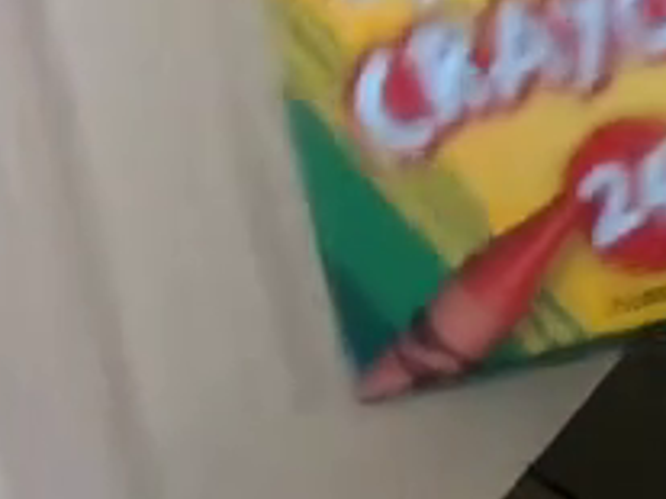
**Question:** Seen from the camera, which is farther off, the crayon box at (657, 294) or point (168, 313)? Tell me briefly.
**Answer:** It would be point (168, 313).

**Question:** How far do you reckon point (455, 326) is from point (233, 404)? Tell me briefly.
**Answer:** Close to 2.2 inches.

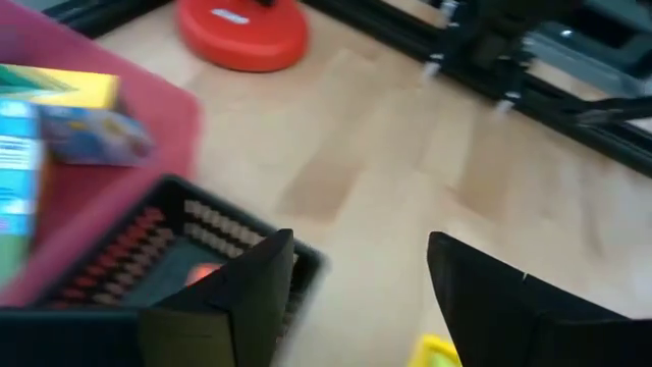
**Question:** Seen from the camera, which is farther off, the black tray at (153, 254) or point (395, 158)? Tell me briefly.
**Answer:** It would be point (395, 158).

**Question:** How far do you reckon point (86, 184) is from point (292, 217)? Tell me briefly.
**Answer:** Close to 6.0 inches.

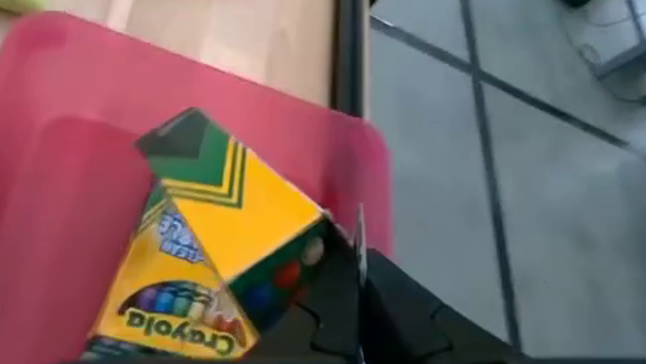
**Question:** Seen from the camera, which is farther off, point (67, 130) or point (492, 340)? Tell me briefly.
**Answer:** It would be point (67, 130).

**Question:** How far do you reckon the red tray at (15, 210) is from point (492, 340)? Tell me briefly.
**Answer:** Close to 8.6 inches.

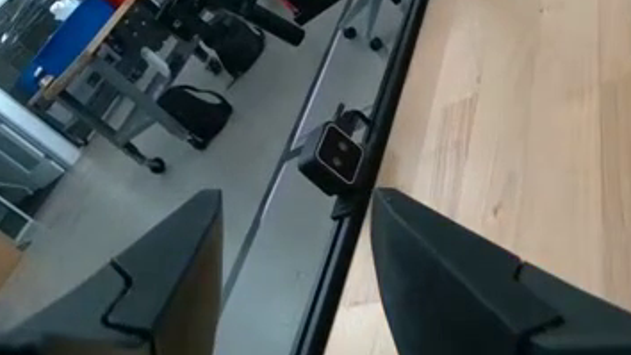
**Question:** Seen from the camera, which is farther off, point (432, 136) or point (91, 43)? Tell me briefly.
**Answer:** It would be point (91, 43).

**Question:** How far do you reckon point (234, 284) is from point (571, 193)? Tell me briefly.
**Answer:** Close to 84.1 inches.

